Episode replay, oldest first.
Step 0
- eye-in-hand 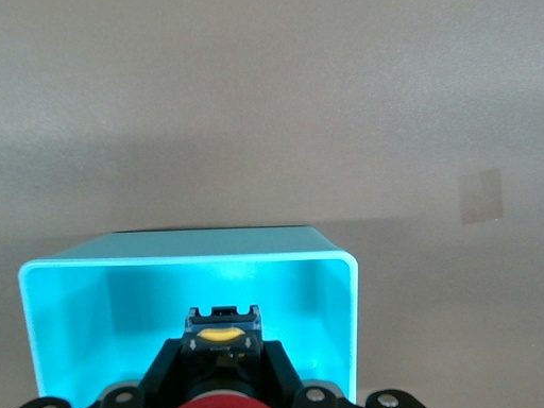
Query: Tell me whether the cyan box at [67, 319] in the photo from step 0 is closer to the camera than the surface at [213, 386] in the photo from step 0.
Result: No.
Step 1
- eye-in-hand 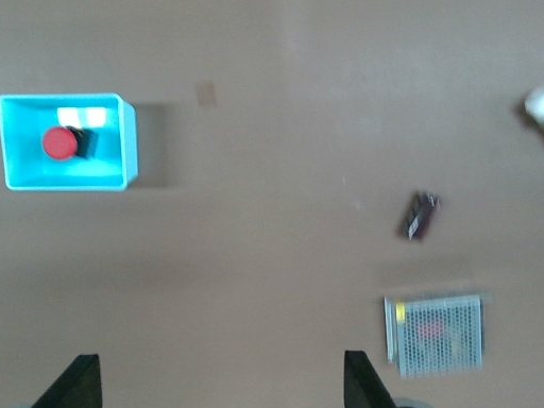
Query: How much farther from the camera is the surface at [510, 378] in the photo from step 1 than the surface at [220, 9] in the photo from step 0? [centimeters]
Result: 38.4 cm.
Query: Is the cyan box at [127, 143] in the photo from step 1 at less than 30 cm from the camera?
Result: No.
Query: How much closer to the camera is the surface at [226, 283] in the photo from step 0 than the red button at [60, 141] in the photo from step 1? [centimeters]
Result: 20.5 cm.
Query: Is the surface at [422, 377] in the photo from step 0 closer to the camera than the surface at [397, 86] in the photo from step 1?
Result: Yes.
